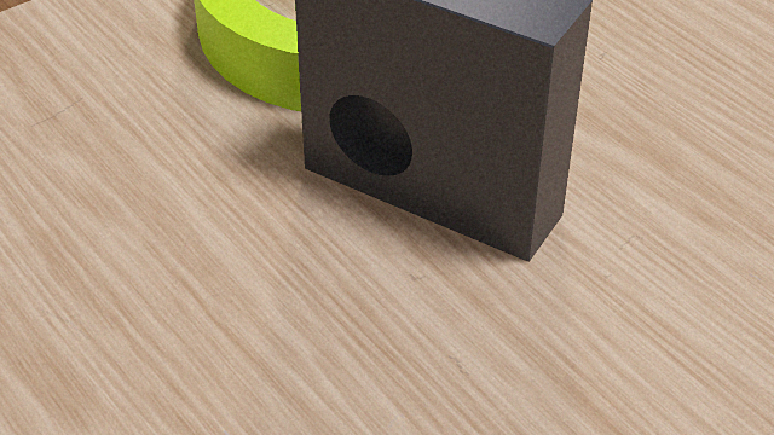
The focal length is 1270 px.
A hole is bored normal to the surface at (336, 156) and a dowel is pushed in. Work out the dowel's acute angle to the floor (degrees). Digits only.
1
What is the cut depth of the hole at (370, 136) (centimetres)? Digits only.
1.1
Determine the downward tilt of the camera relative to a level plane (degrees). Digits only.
45
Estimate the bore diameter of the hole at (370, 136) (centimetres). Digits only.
2.9
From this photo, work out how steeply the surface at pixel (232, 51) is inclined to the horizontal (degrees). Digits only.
90
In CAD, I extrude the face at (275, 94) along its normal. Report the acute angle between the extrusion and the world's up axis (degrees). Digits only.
90
